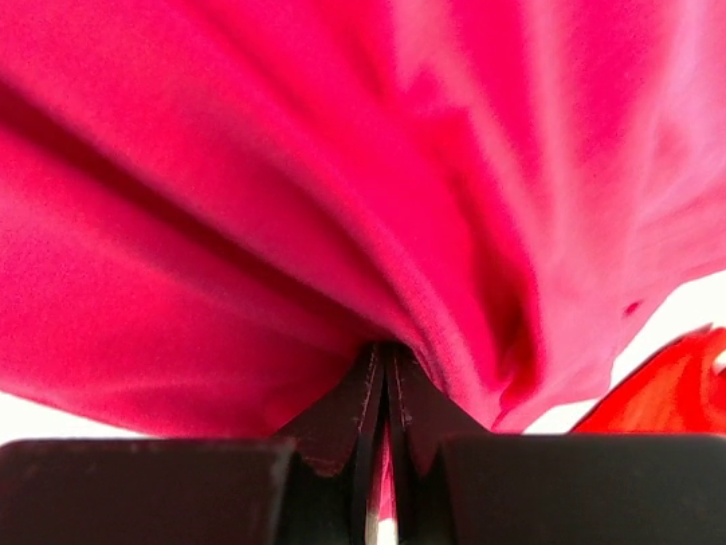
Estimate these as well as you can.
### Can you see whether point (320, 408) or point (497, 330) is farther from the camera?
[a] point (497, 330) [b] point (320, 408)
[a] point (497, 330)

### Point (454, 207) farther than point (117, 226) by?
2.3 centimetres.

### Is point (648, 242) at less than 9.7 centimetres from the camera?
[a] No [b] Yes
[a] No

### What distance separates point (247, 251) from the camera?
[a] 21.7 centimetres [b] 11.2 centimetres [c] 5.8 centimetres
[b] 11.2 centimetres

